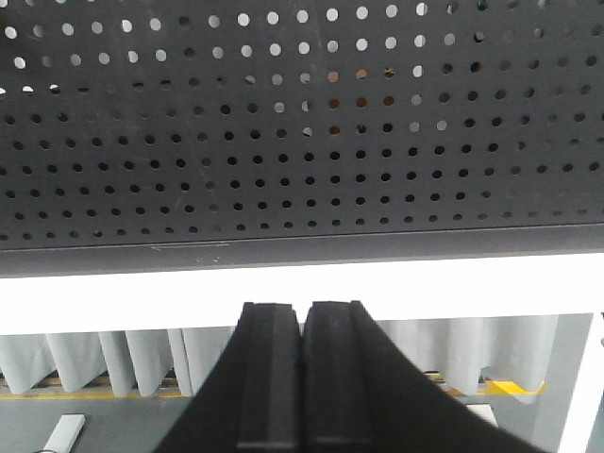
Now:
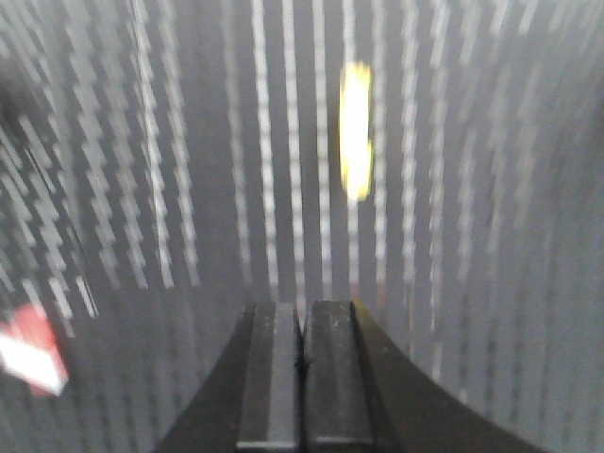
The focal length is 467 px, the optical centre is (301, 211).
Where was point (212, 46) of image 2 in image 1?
out of view
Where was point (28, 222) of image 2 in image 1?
out of view
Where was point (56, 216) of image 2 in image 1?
out of view
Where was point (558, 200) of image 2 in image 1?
out of view
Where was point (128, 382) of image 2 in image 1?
[86, 71]
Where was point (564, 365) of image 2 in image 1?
[574, 40]
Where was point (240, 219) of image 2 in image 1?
out of view
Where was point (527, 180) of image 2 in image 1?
out of view
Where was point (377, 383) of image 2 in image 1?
on the gripper
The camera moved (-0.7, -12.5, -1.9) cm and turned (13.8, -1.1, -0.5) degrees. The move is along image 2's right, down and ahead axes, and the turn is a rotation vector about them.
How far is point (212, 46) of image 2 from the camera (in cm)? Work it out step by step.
Match in image 1: out of view, so can't triangulate
Depth by eye ~ 25.7 cm
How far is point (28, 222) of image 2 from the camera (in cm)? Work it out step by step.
Match in image 1: out of view, so can't triangulate
Depth by eye ~ 28.1 cm
